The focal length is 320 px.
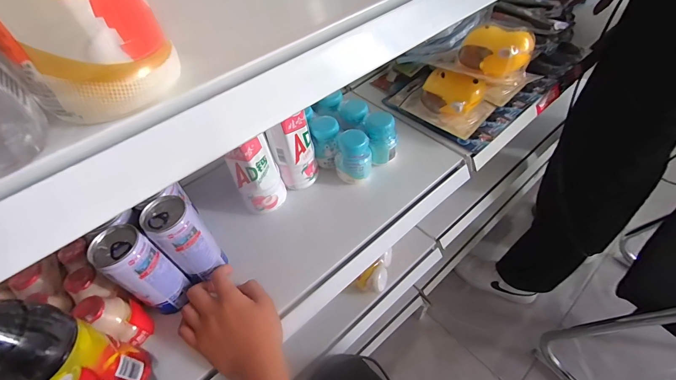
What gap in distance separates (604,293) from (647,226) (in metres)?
0.274

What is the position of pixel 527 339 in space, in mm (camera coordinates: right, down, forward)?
(598, 471, 1000)

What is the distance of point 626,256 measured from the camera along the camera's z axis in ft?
3.604

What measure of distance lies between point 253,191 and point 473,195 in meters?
0.611

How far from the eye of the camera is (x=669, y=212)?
0.897 meters

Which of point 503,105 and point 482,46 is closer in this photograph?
point 482,46

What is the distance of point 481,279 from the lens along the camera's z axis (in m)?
1.078

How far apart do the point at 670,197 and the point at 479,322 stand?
64.7 cm

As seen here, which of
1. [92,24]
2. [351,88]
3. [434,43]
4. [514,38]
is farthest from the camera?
[351,88]

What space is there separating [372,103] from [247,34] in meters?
0.262

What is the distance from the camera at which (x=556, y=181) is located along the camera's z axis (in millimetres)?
724

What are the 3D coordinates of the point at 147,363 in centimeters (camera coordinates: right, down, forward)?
(-19.9, 18.1, 33.1)

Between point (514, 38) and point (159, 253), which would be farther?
point (514, 38)

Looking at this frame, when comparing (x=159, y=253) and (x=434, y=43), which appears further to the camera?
(x=434, y=43)

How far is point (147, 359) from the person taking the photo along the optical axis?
1.099ft

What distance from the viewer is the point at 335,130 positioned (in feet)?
1.593

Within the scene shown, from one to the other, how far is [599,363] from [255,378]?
1120 millimetres

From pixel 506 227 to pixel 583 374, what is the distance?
0.516 m

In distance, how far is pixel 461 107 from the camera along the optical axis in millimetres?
513

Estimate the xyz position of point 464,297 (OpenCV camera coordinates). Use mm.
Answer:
(425, 361, 1069)

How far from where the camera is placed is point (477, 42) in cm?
47.7

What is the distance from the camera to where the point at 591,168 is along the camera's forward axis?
64.4 centimetres

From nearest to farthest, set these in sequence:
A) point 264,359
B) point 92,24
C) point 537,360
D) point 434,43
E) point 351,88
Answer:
1. point 92,24
2. point 264,359
3. point 434,43
4. point 351,88
5. point 537,360
